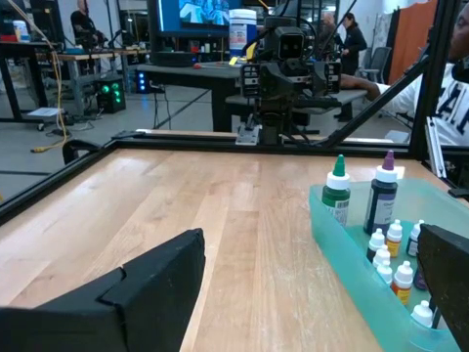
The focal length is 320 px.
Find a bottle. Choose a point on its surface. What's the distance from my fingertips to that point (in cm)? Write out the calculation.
Where the fingertips would meet: at (308, 234), depth ≈ 11.0 cm
Bottle: at (384, 189), depth ≈ 40.8 cm
Ahead = object depth − fingertip depth = 40.8 − 11.0 = 29.8 cm
Right of the fingertips ≈ 12.6 cm
Down from the fingertips ≈ -0.6 cm
Total distance = √(ahead² + right² + down²) = √(29.8² + 12.6² + (-0.6)²) = 32.4 cm
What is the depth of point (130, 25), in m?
4.299
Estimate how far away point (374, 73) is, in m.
3.491
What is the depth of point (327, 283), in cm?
35.3
